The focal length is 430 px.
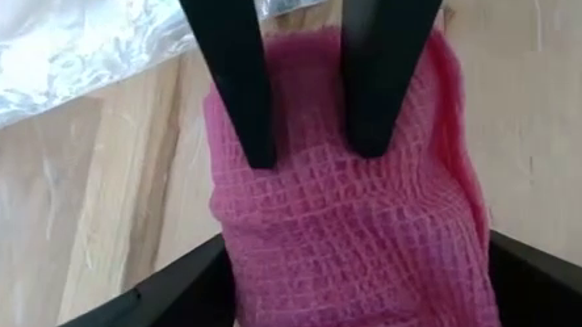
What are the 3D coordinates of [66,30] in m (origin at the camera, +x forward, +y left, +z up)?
(0.131, 0.066, 0.039)

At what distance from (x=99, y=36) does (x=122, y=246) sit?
0.201ft

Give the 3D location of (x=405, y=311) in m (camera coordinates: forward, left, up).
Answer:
(0.084, -0.023, -0.030)

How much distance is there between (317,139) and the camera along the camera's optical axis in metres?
0.086

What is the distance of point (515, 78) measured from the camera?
0.348 ft

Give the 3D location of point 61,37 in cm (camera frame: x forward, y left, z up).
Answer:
(13.1, 6.8, 3.7)

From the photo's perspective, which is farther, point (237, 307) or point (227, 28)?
point (237, 307)

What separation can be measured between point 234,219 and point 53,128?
0.073 m

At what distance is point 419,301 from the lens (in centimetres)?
8.5

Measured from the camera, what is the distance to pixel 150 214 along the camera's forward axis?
0.390 ft

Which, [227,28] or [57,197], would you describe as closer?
[227,28]

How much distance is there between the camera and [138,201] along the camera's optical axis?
12.0 cm

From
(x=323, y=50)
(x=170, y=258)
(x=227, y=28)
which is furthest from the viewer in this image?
(x=170, y=258)

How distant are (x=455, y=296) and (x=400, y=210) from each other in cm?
2.1

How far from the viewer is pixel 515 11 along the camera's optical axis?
0.108 m

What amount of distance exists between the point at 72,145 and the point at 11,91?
0.027 metres

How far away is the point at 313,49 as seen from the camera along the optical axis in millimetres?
87

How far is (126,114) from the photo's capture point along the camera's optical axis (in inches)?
4.89

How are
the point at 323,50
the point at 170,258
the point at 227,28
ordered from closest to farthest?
1. the point at 227,28
2. the point at 323,50
3. the point at 170,258

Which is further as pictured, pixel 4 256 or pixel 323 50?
pixel 4 256

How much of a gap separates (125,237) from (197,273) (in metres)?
0.050

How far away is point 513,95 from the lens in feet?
0.346
